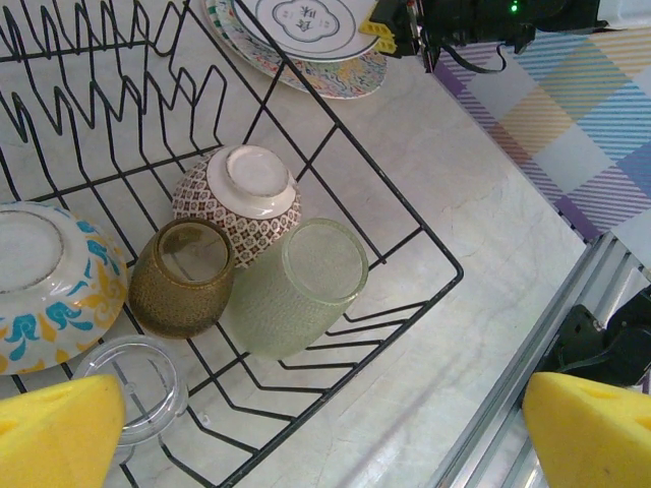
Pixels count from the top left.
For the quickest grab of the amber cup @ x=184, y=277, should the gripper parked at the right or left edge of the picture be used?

left

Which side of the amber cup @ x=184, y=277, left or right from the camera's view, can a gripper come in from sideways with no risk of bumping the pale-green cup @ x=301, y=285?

left

